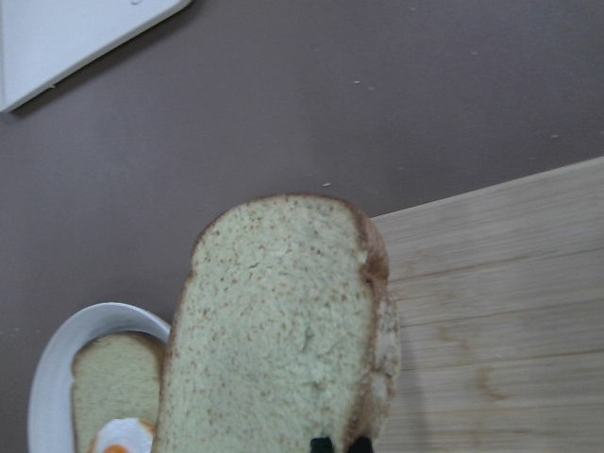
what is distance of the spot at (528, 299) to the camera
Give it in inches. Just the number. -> 7.7
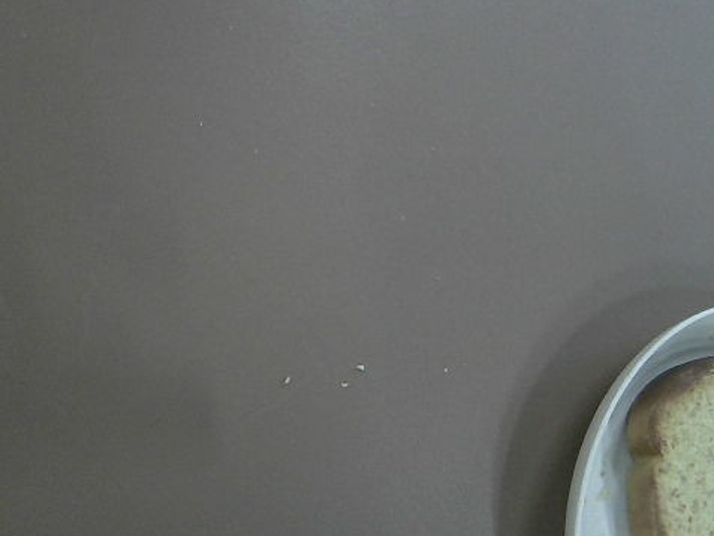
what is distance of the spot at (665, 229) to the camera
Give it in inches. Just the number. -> 12.5
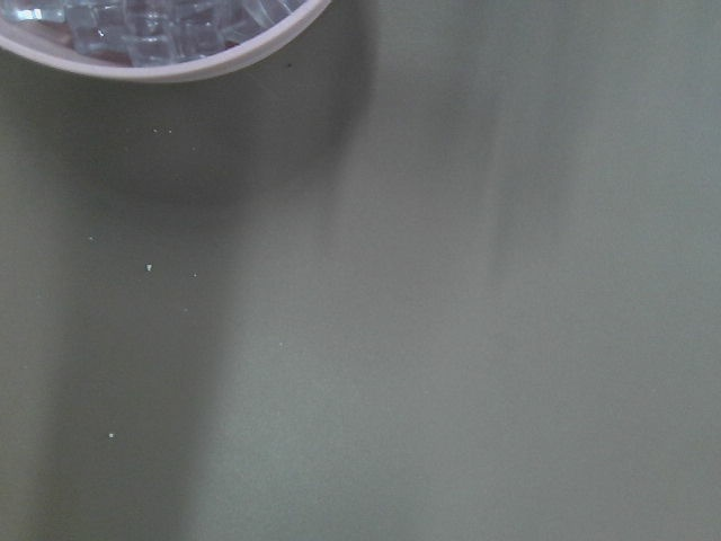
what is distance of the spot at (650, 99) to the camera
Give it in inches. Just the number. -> 11.3
